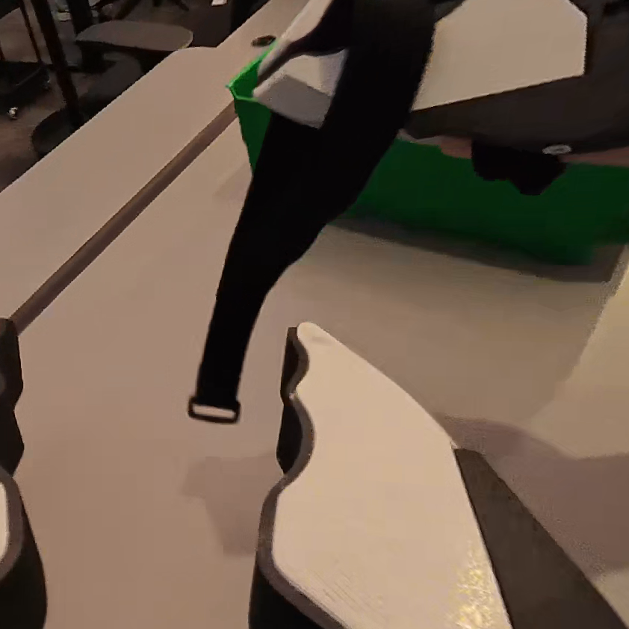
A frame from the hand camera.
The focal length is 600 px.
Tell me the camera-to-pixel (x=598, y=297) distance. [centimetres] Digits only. 45.6
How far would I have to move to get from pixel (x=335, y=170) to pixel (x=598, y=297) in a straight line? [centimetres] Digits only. 32.2
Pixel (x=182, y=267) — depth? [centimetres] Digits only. 49.3
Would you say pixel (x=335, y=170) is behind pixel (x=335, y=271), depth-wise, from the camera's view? no
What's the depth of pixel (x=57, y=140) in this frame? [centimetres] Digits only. 200.9
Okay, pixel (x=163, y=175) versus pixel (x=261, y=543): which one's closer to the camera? pixel (x=261, y=543)
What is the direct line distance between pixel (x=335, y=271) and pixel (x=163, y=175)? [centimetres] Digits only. 23.3
